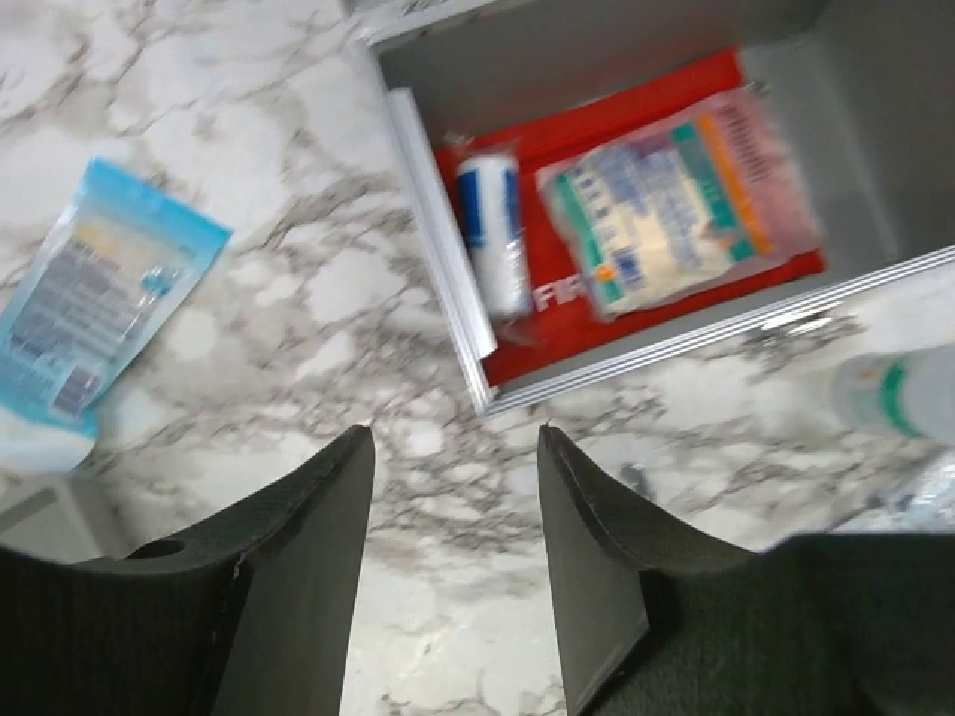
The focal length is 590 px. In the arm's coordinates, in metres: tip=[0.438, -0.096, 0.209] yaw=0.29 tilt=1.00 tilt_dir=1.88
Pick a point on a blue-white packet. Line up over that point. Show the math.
Blue-white packet: at (127, 249)
Spot straight below the gripper: (479, 440)
Gap right in the picture ≈ -0.205 m
Gap up in the picture ≈ 0.111 m
Picture right, in the arm's axes = (cos(yaw), sin(yaw)) = (cos(0.29), sin(0.29)) = (0.958, 0.286)
Picture up, in the arm's axes = (-sin(yaw), cos(yaw)) = (-0.286, 0.958)
Move = gap right × picture right + gap up × picture up = -0.205 × (0.958, 0.286) + 0.111 × (-0.286, 0.958) = (-0.228, 0.048) m
Goal = tip + move = (0.438, -0.096) + (-0.228, 0.048) = (0.210, -0.048) m
Distance to move = √((-0.228)² + 0.048²) = 0.233 m
Lined up before moving (within 0.02 m)? 0.233 ≥ 0.02, so no
